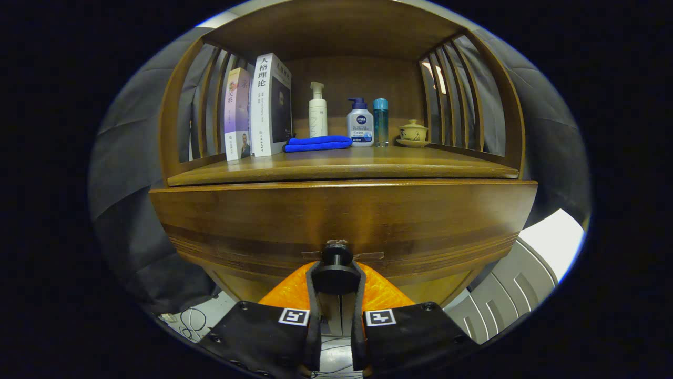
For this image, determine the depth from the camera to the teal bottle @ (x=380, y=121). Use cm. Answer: 37.3
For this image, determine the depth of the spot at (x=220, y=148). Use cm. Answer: 30.0
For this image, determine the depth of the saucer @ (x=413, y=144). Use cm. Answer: 39.0
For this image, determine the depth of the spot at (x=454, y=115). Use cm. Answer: 29.5
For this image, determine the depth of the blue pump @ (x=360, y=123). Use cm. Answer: 36.2
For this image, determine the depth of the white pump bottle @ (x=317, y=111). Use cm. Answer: 35.6
